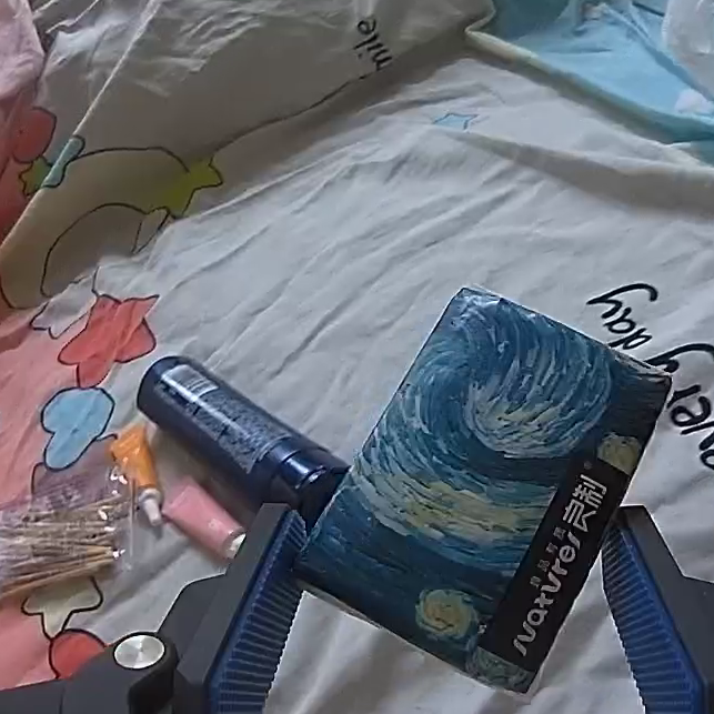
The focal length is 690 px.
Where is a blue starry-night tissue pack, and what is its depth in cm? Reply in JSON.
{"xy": [488, 475], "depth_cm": 11.2}
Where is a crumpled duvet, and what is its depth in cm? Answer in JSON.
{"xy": [33, 87], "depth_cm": 46.9}
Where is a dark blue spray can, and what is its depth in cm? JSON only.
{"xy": [228, 420], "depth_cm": 29.6}
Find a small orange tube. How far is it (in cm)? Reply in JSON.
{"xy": [136, 481], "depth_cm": 31.2}
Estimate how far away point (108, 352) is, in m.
0.397
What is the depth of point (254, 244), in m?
0.425
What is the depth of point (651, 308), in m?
0.314
